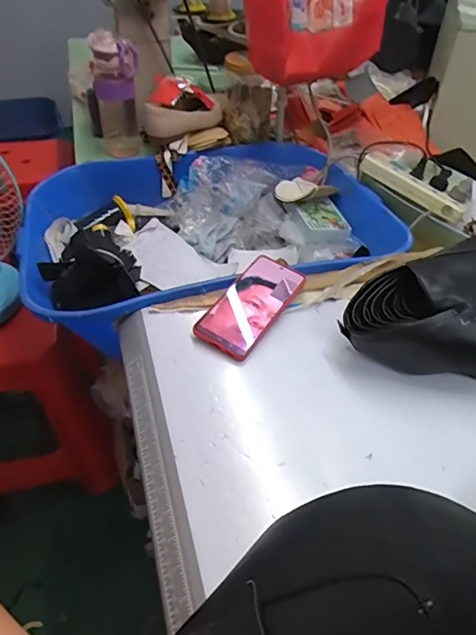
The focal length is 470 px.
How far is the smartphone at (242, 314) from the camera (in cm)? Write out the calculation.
Opposite edges: (282, 264), (214, 347)
True size across the view ≈ 14.3 cm
Size in pixels = sqrt((282 - 214)^2 + (347 - 264)^2) = 107 px
Depth = focal length * true size / size in pixels = 470 * 14.3 / 107 = 62.8 cm
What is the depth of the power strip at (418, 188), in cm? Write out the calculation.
Opposite edges: (362, 162), (463, 216)
True size across the view ≈ 21.6 cm
Size in pixels = sqrt((463 - 362)^2 + (216 - 162)^2) = 115 px
Depth = focal length * true size / size in pixels = 470 * 21.6 / 115 = 88.3 cm
